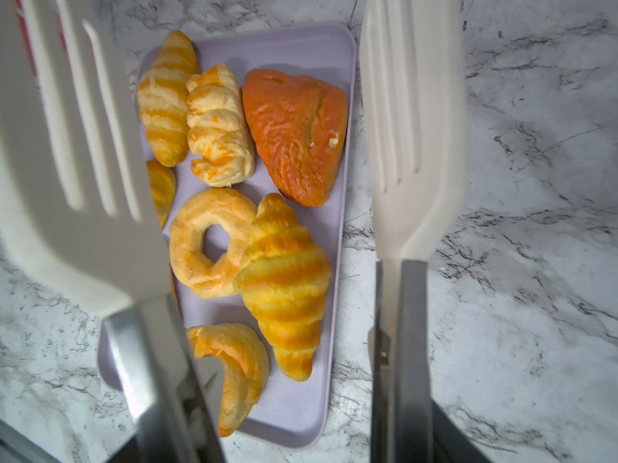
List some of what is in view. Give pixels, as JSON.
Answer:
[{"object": "ring doughnut", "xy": [185, 248]}]

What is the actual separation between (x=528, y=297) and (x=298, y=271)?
0.597ft

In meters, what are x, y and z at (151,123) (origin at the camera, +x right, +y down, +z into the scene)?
(-0.168, -0.108, 0.267)

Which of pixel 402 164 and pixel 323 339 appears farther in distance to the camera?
pixel 323 339

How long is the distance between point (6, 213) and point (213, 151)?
8.41 inches

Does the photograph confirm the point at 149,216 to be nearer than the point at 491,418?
Yes

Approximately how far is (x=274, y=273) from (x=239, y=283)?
0.105 feet

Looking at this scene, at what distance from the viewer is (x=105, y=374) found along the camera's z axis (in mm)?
292

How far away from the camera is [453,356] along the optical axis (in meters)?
0.22

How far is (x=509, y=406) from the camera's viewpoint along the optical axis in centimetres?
21.0

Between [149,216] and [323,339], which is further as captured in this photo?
[323,339]

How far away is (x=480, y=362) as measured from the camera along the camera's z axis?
0.22m

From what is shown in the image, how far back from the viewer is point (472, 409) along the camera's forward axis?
216 mm

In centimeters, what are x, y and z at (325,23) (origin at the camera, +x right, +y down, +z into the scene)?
(1.6, -19.9, 25.8)

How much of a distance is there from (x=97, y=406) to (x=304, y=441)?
25.6 centimetres

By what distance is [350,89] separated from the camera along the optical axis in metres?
0.25

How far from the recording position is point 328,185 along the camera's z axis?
236 mm

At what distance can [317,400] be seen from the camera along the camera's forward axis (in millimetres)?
241
